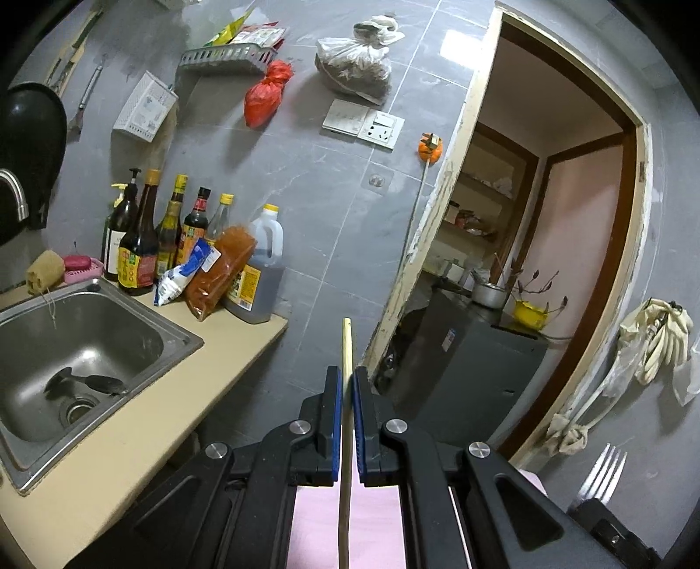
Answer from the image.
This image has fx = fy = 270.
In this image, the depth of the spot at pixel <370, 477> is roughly 6.4 centimetres.
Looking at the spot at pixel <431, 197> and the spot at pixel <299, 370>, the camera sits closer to the spot at pixel <431, 197>.
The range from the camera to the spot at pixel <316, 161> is 54.9 centimetres.
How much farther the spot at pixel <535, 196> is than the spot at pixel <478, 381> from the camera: 43.2 centimetres.
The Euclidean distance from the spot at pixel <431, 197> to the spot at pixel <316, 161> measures 27.4 centimetres.
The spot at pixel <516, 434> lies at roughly 81.6 centimetres from the camera.
